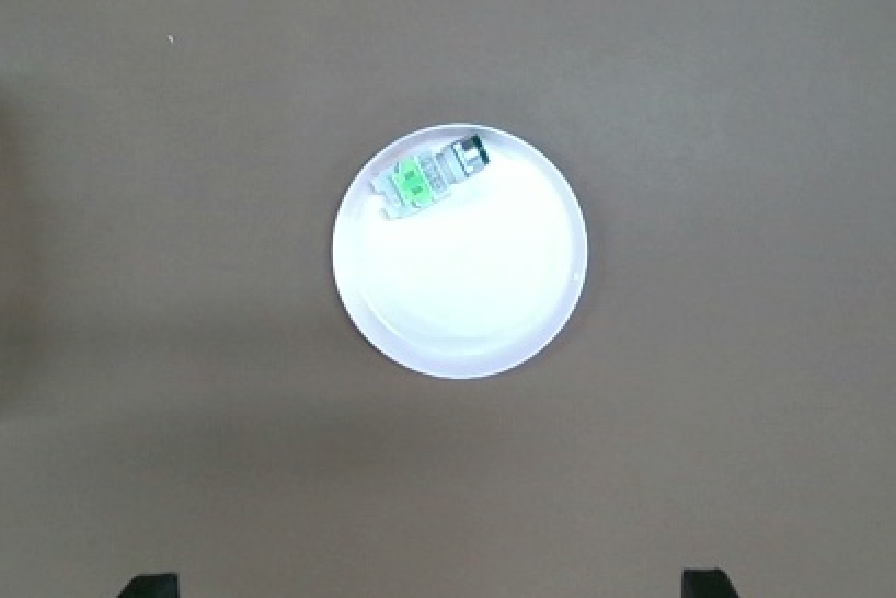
| the plate real width | 0.183 m |
